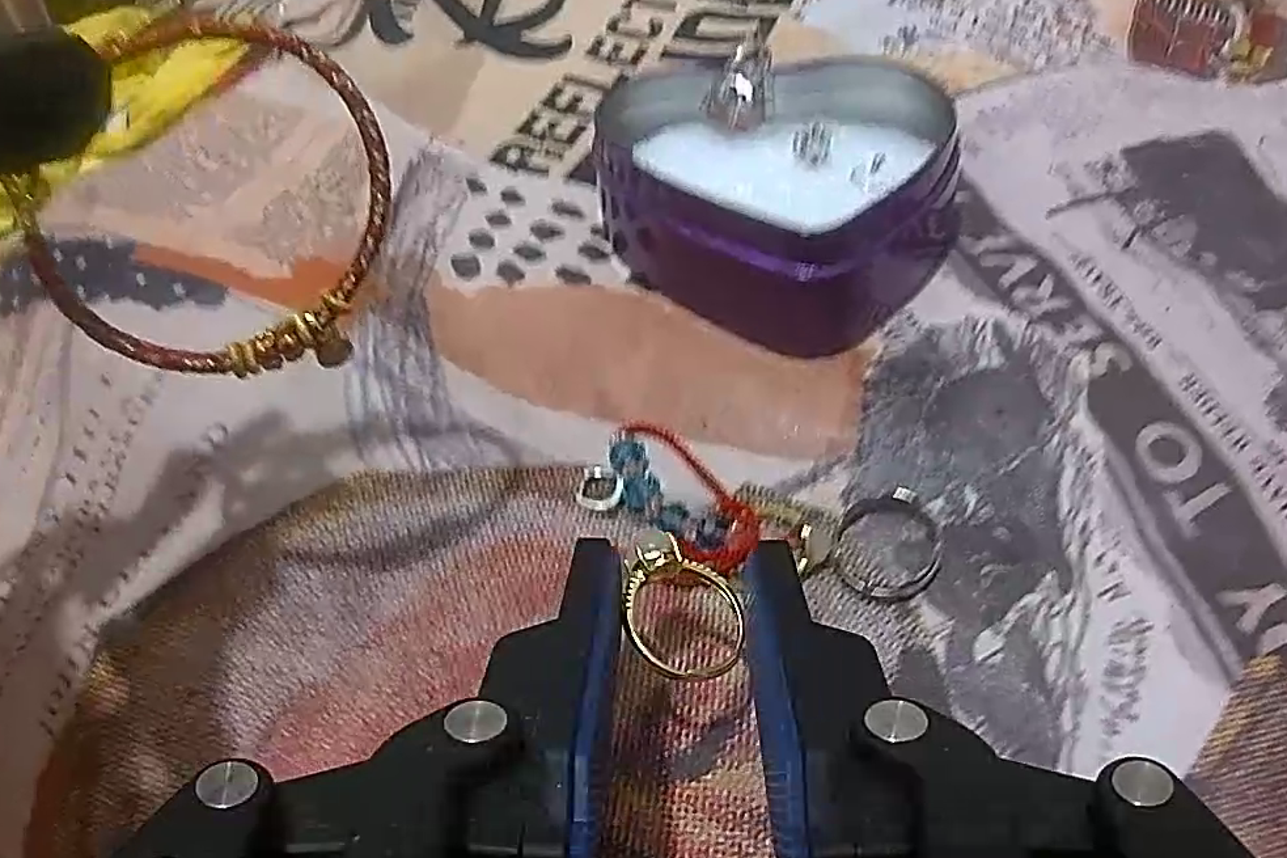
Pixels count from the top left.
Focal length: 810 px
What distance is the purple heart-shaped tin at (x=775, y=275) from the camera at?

The depth is 17.3 centimetres.

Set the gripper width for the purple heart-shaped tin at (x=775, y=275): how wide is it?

About 9.2 centimetres.

